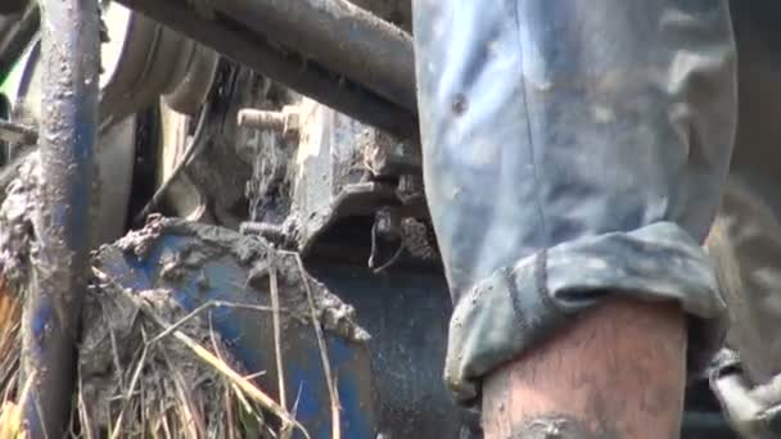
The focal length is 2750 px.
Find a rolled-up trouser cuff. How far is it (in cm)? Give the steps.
Pixel: (579, 289)
Edge pixels: (451, 333), (708, 258)
Span in pixels = sqrt((708 - 451)^2 + (333 - 258)^2) = 268 px
True span: about 16.0 cm
Depth = focal length * true span / span in pixels = 2750 * 16.0 / 268 = 164.2 cm
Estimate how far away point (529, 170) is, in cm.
167.0
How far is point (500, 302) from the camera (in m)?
1.659
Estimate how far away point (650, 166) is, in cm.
167.1
